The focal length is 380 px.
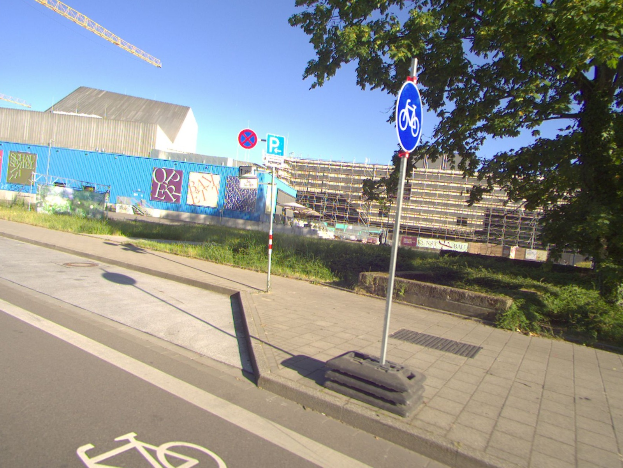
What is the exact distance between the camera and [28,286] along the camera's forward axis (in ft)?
24.6

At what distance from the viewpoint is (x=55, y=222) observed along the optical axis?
1894 centimetres

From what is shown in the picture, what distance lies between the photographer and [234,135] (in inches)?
320

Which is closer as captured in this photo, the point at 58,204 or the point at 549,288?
the point at 549,288

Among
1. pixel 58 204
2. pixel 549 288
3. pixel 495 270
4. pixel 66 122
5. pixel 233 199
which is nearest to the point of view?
pixel 549 288

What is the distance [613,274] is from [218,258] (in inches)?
407

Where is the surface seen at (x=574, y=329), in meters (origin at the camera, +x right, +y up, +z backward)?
(4.86, -1.70, -6.77)

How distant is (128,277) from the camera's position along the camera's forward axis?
30.5 feet

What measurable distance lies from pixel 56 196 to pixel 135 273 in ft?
71.4

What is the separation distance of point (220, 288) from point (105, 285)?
231 centimetres

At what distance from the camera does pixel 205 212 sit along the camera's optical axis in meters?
53.5

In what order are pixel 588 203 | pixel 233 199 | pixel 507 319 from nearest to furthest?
pixel 507 319 → pixel 588 203 → pixel 233 199

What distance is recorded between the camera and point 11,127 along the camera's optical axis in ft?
264

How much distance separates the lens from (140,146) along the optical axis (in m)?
76.3

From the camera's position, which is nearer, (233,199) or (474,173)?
(474,173)

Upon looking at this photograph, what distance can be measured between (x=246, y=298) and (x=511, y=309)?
5.00m

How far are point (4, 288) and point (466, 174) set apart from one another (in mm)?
10758

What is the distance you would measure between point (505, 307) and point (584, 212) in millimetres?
2929

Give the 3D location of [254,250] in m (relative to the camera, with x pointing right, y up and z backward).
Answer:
(-1.78, -0.50, -12.33)

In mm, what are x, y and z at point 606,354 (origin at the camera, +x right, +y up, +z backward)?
(4518, -1774, -5581)

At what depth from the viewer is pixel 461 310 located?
742 centimetres

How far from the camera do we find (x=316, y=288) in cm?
938

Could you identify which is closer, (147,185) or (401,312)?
(401,312)
